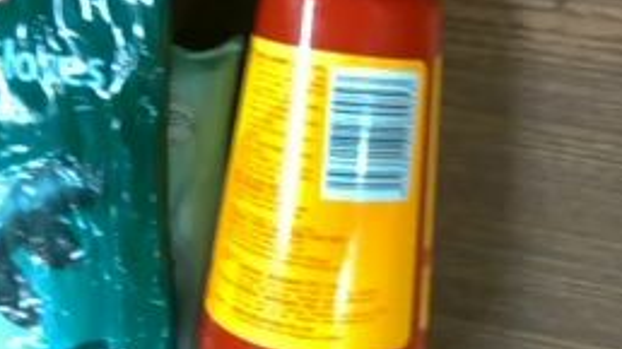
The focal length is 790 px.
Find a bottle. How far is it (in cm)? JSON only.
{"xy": [312, 340], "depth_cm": 18.6}
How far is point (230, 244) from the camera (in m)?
0.192
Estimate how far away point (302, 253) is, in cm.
18.2
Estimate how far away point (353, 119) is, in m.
0.177
